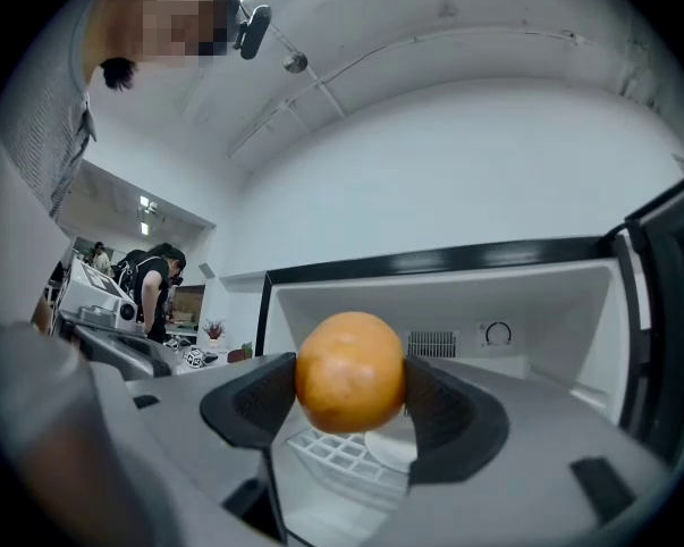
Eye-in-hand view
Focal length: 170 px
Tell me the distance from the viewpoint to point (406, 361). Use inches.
3.3
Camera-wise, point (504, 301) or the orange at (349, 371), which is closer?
orange at (349, 371)
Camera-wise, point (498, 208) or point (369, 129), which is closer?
point (498, 208)
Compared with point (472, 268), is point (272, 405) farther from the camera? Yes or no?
no
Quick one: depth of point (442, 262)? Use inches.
5.1
